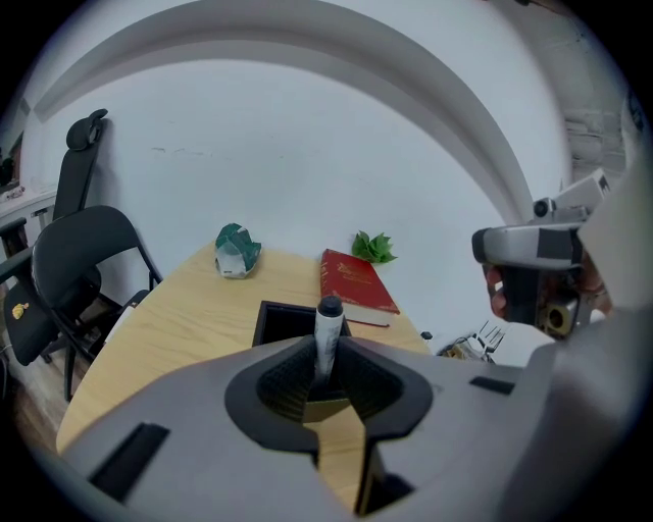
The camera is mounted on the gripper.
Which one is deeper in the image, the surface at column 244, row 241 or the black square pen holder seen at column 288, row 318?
That's the surface at column 244, row 241.
